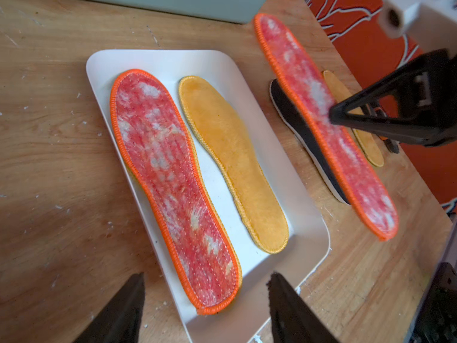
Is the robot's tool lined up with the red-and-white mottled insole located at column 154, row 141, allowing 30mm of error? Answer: Nope
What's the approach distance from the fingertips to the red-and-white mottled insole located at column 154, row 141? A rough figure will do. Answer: Around 128mm forward.
